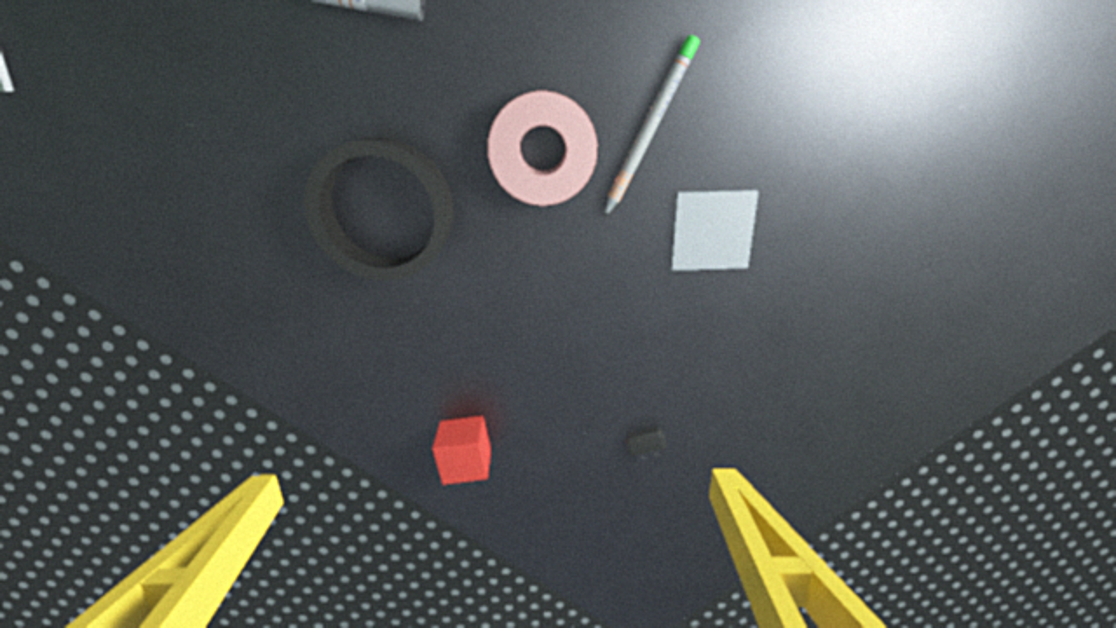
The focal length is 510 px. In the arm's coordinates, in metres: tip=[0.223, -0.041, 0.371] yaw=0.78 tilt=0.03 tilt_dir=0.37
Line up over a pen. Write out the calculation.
Pen: pixel (653, 121)
Where the gripper would land: (524, 201)
Gap right in the image ≈ 0.087 m
Gap up in the image ≈ 0.054 m
Image right, in the arm's axes = (cos(yaw), sin(yaw)) = (cos(0.78), sin(0.78)) = (0.711, 0.703)
Image up, in the arm's axes = (-sin(yaw), cos(yaw)) = (-0.703, 0.711)
Move = gap right * image right + gap up * image up = 0.087 * (0.711, 0.703) + 0.054 * (-0.703, 0.711) = (0.024, 0.100) m
Goal = tip + move = (0.223, -0.041) + (0.024, 0.100) = (0.247, 0.059) m
Length of the move = sqrt(0.024^2 + 0.100^2) = 0.103 m
Lined up already (within 0.02 m)? 0.103 >= 0.02, so no
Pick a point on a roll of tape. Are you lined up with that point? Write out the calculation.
Roll of tape: pixel (543, 180)
Where the gripper would land: (524, 201)
Gap right in the image ≈ 0.014 m
Gap up in the image ≈ 0.017 m
Image right, in the arm's axes = (cos(yaw), sin(yaw)) = (cos(0.78), sin(0.78)) = (0.711, 0.703)
Image up, in the arm's axes = (-sin(yaw), cos(yaw)) = (-0.703, 0.711)
Move = gap right * image right + gap up * image up = 0.014 * (0.711, 0.703) + 0.017 * (-0.703, 0.711) = (-0.002, 0.022) m
Goal = tip + move = (0.223, -0.041) + (-0.002, 0.022) = (0.221, -0.019) m
Length of the move = sqrt((-0.002)^2 + 0.022^2) = 0.022 m
Lined up (within 0.02 m)? 0.022 >= 0.02, so no
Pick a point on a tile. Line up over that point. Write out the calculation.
Tile: pixel (714, 229)
Where the gripper would land: (524, 201)
Gap right in the image ≈ 0.139 m
Gap up in the image ≈ -0.023 m
Image right, in the arm's axes = (cos(yaw), sin(yaw)) = (cos(0.78), sin(0.78)) = (0.711, 0.703)
Image up, in the arm's axes = (-sin(yaw), cos(yaw)) = (-0.703, 0.711)
Move = gap right * image right + gap up * image up = 0.139 * (0.711, 0.703) + (-0.023) * (-0.703, 0.711) = (0.115, 0.081) m
Goal = tip + move = (0.223, -0.041) + (0.115, 0.081) = (0.338, 0.040) m
Length of the move = sqrt(0.115^2 + 0.081^2) = 0.141 m
Lined up already (within 0.02 m)? 0.141 >= 0.02, so no
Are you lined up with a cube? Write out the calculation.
Cube: pixel (462, 450)
Where the gripper would land: (524, 201)
Gap right in the image ≈ -0.053 m
Gap up in the image ≈ -0.191 m
Image right, in the arm's axes = (cos(yaw), sin(yaw)) = (cos(0.78), sin(0.78)) = (0.711, 0.703)
Image up, in the arm's axes = (-sin(yaw), cos(yaw)) = (-0.703, 0.711)
Move = gap right * image right + gap up * image up = -0.053 * (0.711, 0.703) + (-0.191) * (-0.703, 0.711) = (0.097, -0.173) m
Goal = tip + move = (0.223, -0.041) + (0.097, -0.173) = (0.320, -0.214) m
Length of the move = sqrt(0.097^2 + (-0.173)^2) = 0.198 m
Lined up (within 0.02 m)? 0.198 >= 0.02, so no
